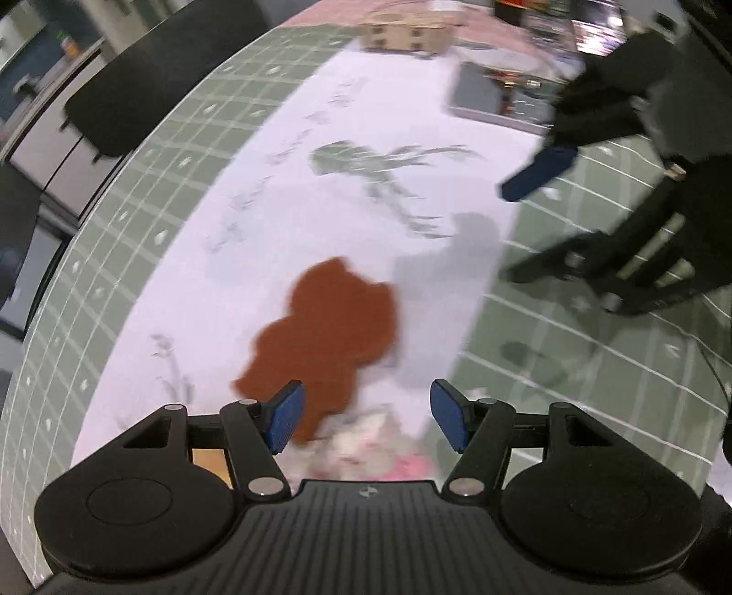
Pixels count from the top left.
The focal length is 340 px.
- the brown bear-shaped sponge at x=328, y=338 or the perforated wooden box at x=403, y=31 farther away: the perforated wooden box
- depth reading for the white printed mat at x=284, y=191: 0.301 m
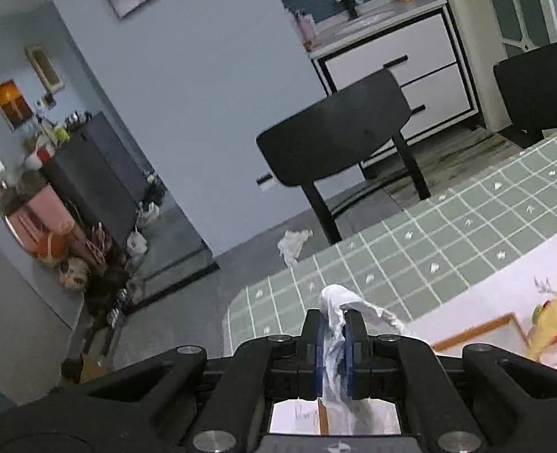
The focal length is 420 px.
- pixel x=94, y=147 or pixel x=509, y=205 farther away: pixel x=94, y=147
- depth reading for pixel x=213, y=345: 1.860 m
